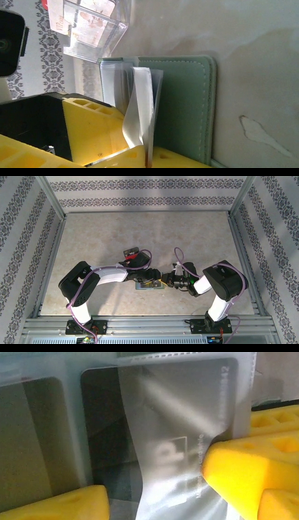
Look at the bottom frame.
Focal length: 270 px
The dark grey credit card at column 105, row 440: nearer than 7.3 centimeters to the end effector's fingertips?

yes

